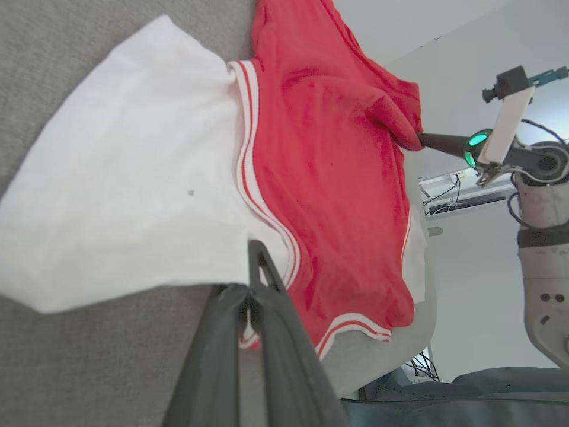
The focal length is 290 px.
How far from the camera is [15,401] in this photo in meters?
0.086

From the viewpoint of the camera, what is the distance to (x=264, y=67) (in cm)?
19.1

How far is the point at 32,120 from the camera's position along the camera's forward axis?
0.305ft

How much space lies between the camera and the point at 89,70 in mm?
110

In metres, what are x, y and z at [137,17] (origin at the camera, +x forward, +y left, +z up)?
(0.131, 0.072, 0.097)

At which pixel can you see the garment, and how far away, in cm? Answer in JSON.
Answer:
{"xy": [338, 177], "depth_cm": 25.4}

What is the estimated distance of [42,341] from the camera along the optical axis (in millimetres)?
93

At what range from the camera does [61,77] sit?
101 millimetres

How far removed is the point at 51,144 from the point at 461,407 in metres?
0.673

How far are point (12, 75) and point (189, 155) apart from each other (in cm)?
7.5

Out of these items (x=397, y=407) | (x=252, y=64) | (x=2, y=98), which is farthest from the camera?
(x=397, y=407)

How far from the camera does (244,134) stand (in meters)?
0.172

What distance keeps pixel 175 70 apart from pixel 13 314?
0.406ft

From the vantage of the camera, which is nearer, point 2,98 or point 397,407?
point 2,98

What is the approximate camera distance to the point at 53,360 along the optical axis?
0.095 metres

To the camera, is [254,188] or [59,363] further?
[254,188]

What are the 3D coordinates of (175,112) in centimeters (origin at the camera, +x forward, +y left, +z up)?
(13.7, 5.4, 5.0)

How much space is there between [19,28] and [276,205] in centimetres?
14.7
